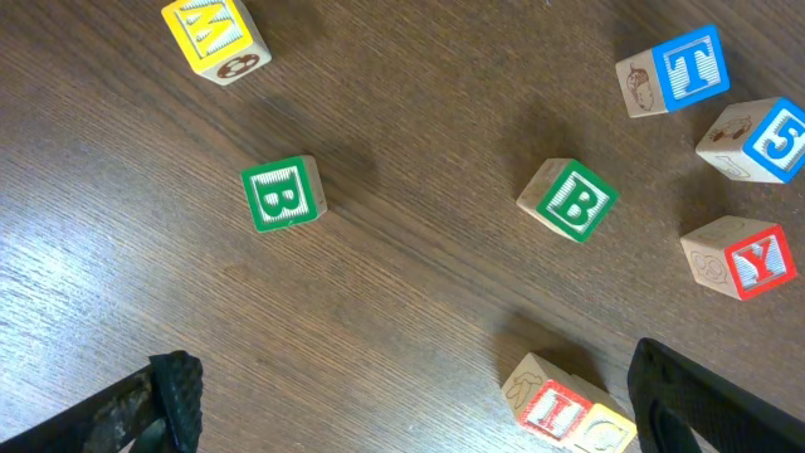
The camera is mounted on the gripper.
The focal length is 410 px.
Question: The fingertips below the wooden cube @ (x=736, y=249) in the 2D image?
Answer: Yes.

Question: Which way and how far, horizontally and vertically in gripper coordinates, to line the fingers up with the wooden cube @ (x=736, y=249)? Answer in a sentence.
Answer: You'd move 16.5 cm to the right and 2.6 cm down.

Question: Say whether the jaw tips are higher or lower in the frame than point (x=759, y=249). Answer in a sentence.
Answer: The jaw tips are lower in the frame.

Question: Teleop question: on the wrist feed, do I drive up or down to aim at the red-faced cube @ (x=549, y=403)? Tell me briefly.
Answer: Should be down.

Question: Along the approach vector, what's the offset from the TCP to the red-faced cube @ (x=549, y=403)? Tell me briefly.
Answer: Approx. 7.8 cm.

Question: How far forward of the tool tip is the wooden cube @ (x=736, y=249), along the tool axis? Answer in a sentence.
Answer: The wooden cube @ (x=736, y=249) is 10.4 cm ahead.

